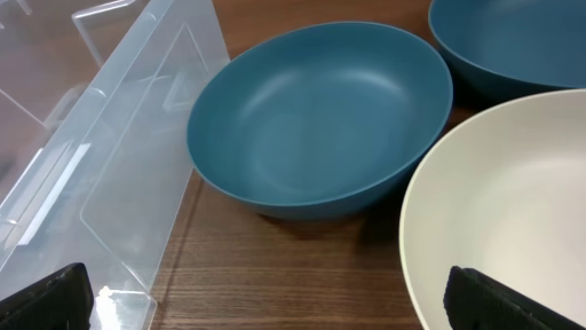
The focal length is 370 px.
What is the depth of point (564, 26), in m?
0.324
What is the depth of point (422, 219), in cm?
20.3
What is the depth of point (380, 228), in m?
0.246
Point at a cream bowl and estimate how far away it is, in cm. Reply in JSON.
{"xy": [539, 217], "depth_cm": 22.0}
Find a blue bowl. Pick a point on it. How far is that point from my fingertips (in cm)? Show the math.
Where the fingertips would meet: at (277, 282), depth ≈ 9.5 cm
Blue bowl: at (323, 114), depth ≈ 33.6 cm
Ahead = object depth - fingertip depth = 33.6 - 9.5 = 24.1 cm
Right of the fingertips ≈ 4.1 cm
Down from the fingertips ≈ -6.4 cm
Total distance = √(ahead² + right² + down²) = √(24.1² + 4.1² + (-6.4)²) = 25.3 cm
